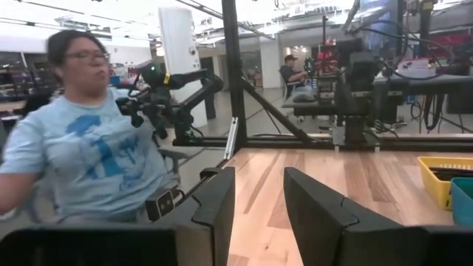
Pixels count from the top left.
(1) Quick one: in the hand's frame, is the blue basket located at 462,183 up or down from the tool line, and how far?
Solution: down by 14.4cm
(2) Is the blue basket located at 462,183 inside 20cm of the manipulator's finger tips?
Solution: nope
